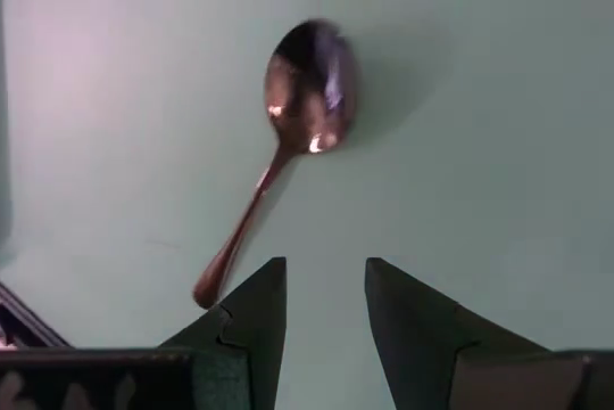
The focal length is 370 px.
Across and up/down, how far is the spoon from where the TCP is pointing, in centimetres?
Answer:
left 0.4, up 5.8
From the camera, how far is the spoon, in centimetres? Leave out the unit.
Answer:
13.3
